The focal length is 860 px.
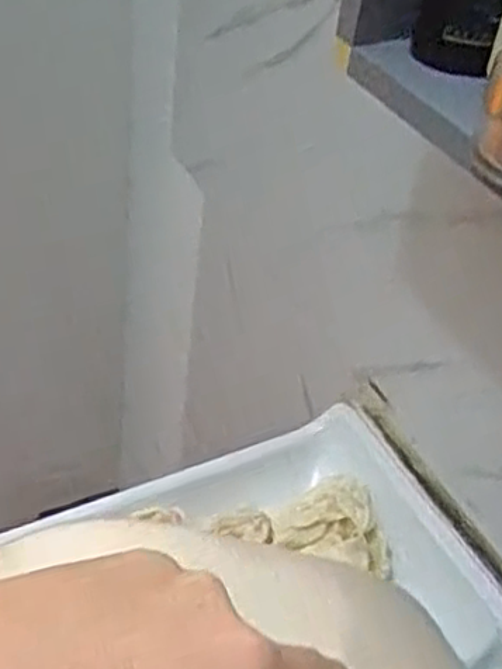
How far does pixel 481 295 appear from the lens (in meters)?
0.577

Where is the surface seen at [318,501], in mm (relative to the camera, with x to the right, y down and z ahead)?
(49, 121, 640)

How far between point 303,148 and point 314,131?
0.024m

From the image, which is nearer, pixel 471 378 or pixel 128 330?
pixel 471 378

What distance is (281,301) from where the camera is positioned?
104.6 centimetres

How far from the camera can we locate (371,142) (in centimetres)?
92.4

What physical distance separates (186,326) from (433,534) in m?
0.473

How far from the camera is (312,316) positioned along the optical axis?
1065 mm

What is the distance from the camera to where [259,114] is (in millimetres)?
852

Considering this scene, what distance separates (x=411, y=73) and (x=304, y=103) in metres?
0.402

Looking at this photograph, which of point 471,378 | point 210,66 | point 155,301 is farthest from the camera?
point 155,301

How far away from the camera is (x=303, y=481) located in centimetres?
69.7

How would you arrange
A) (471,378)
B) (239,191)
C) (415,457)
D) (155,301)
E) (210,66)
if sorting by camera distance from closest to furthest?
(471,378)
(415,457)
(210,66)
(239,191)
(155,301)

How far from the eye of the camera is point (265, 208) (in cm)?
96.1

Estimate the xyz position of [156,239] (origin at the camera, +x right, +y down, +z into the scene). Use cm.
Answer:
(-10.8, -10.9, 97.8)

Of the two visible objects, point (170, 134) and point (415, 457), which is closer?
point (415, 457)

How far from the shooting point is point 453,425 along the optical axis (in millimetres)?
627

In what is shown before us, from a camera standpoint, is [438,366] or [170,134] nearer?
[438,366]

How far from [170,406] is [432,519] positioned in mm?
504

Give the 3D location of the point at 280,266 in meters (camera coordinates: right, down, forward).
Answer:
(0.035, -0.081, 1.016)

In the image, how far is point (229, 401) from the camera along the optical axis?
3.654ft

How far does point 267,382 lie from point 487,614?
53.0 cm

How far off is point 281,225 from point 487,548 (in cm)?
47.2
